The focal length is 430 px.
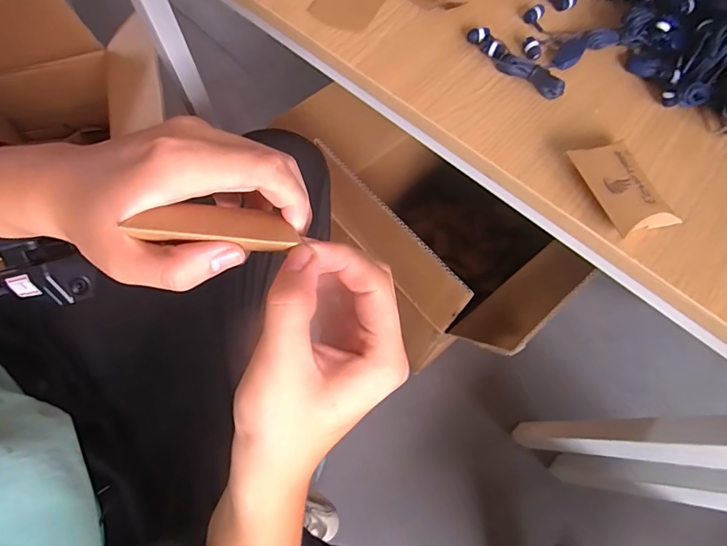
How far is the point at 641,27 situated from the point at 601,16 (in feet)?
0.20

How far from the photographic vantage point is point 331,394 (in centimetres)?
19.1

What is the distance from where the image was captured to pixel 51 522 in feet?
0.95

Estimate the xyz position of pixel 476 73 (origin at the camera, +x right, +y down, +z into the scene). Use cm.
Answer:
(9.5, -16.8, 36.2)

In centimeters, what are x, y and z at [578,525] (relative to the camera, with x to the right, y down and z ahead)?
(40.9, 48.0, 81.9)

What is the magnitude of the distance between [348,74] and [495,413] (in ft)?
2.84

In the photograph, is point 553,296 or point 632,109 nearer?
point 632,109

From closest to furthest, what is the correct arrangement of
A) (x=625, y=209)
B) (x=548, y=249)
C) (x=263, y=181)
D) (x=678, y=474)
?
1. (x=263, y=181)
2. (x=625, y=209)
3. (x=678, y=474)
4. (x=548, y=249)

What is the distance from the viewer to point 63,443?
1.045 ft

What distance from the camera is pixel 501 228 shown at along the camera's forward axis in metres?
1.02

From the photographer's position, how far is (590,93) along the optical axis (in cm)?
35.6

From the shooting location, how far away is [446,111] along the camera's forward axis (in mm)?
346

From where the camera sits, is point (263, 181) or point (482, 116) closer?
point (263, 181)

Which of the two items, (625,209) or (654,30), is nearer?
(625,209)

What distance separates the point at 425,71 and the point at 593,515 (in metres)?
0.86

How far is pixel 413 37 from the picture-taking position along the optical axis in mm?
374

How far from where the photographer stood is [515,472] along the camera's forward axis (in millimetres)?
911

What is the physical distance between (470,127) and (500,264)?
2.142 ft

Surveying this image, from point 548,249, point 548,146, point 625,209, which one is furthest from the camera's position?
point 548,249

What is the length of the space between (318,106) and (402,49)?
38.6 cm

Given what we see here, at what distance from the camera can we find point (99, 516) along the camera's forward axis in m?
0.33

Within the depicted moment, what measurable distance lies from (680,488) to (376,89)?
1.945 feet

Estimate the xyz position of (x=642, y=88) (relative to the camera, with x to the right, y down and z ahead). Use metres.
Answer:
(0.231, -0.152, 0.357)
